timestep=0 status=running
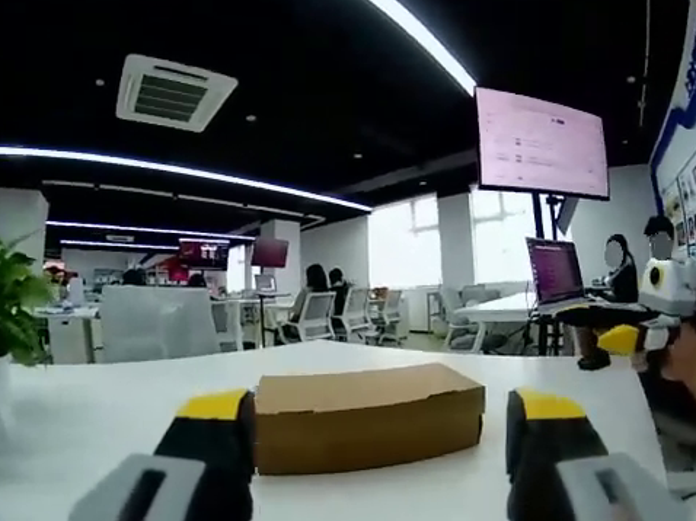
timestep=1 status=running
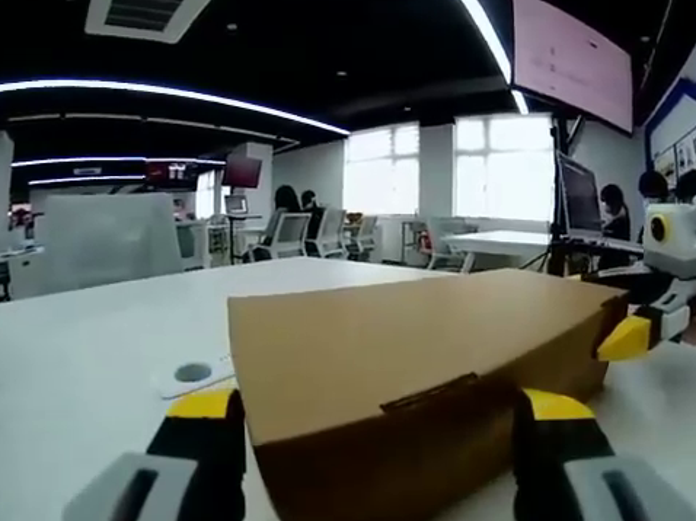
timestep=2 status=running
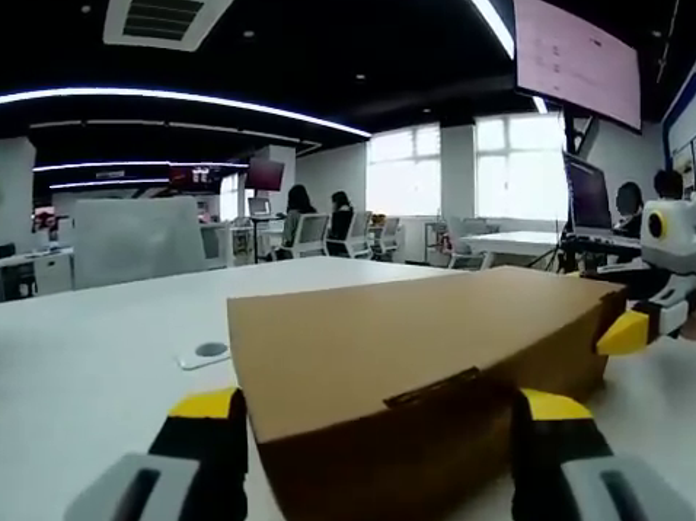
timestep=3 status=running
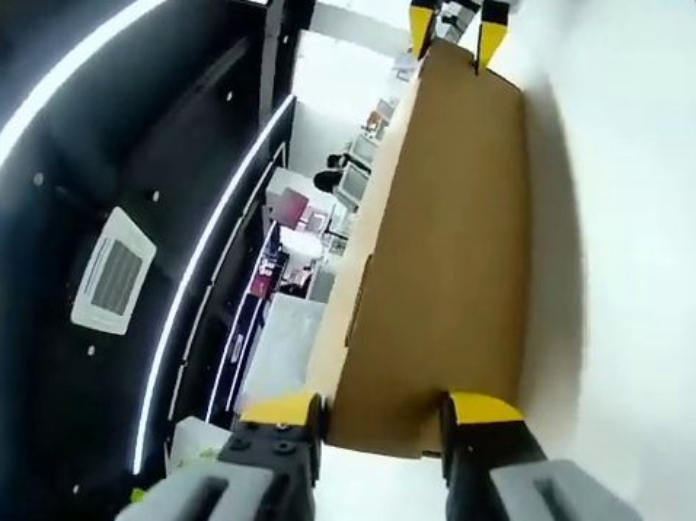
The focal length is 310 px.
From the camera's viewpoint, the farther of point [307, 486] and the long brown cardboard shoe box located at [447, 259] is the long brown cardboard shoe box located at [447, 259].
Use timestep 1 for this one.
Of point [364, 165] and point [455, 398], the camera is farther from point [364, 165].
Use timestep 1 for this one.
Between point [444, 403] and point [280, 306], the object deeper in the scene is point [280, 306].
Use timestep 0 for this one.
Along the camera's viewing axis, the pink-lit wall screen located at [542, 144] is 85 cm out.
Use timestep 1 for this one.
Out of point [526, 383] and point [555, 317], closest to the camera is point [526, 383].
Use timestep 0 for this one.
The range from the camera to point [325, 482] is 29 cm.
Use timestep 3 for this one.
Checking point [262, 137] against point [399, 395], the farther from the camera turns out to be point [262, 137].
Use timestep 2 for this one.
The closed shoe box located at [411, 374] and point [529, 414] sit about 4 cm from each other.
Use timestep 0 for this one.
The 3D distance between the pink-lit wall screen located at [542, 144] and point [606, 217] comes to 398 cm.
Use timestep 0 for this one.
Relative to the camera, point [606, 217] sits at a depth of 330 cm.
